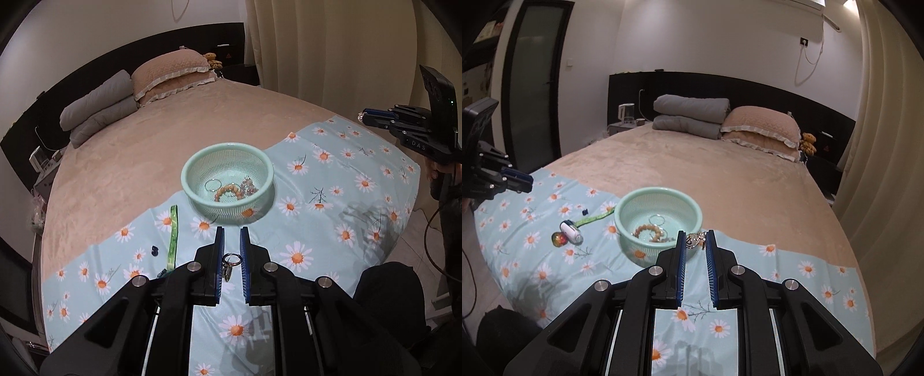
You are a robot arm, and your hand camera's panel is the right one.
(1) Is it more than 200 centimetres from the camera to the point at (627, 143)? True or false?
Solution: False
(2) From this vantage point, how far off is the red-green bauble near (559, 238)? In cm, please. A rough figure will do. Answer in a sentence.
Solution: The range from the camera to the red-green bauble near (559, 238) is 35 centimetres.
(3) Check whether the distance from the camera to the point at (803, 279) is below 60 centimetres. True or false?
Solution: True
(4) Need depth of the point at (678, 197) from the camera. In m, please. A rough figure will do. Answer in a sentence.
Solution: The range from the camera to the point at (678, 197) is 0.49 metres.
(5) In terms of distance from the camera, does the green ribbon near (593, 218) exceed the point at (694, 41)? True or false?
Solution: False
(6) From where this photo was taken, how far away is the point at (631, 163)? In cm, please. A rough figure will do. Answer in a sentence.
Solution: Looking through the camera, the point at (631, 163) is about 79 centimetres away.
